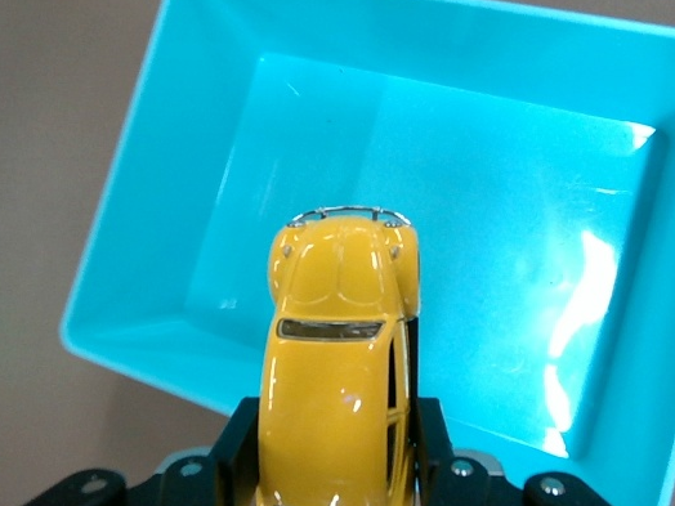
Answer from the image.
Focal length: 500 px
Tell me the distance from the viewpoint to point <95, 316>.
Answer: The camera is 0.314 metres from point <95, 316>.
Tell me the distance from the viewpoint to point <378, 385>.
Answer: The camera is 0.127 metres from point <378, 385>.
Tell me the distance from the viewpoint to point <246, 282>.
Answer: The camera is 0.365 metres from point <246, 282>.
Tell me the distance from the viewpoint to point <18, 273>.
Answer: The camera is 0.433 metres from point <18, 273>.
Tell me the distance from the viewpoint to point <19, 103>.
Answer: The camera is 0.443 metres from point <19, 103>.
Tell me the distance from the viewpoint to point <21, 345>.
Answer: The camera is 0.428 metres from point <21, 345>.
